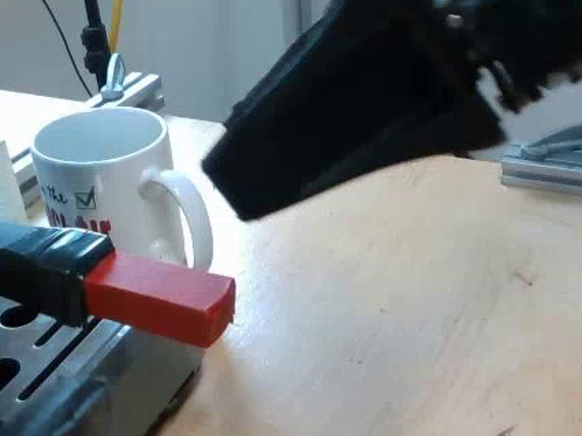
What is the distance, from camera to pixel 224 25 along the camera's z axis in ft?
4.539

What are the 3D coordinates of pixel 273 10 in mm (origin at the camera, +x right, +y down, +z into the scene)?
(-27, -331, 1341)

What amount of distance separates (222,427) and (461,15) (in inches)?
11.57

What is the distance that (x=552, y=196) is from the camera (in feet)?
1.990

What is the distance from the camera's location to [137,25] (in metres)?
1.440

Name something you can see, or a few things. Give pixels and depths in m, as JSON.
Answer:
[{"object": "white mug", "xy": [104, 172], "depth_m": 0.480}, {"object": "wooden table", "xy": [432, 350], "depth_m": 0.464}]

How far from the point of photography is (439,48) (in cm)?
19.2

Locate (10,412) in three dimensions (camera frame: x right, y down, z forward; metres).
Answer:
(-0.120, 0.083, 0.360)

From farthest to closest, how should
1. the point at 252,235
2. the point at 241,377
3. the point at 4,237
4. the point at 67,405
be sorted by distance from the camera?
1. the point at 252,235
2. the point at 241,377
3. the point at 4,237
4. the point at 67,405

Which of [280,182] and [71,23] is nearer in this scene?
[280,182]

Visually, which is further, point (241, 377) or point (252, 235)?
point (252, 235)

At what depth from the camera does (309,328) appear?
0.487m

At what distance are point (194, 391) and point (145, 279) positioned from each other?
19.0 centimetres

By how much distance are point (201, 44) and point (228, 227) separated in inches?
34.80

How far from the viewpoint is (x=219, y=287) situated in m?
0.268

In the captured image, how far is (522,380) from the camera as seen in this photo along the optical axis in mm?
440

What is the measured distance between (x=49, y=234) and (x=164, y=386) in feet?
0.490

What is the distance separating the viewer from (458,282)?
1.708ft
